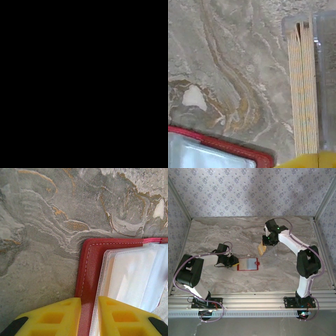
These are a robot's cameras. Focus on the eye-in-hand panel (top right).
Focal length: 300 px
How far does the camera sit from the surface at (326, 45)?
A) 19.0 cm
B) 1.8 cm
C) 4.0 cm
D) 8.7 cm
A
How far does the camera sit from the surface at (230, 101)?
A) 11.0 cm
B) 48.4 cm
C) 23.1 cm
C
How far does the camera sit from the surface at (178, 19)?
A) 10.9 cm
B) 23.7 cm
B
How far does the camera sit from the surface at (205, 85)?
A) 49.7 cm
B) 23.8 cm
B
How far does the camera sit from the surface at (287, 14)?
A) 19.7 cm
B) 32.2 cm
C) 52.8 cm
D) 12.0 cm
A
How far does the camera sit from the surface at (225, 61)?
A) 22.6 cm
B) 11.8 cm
A
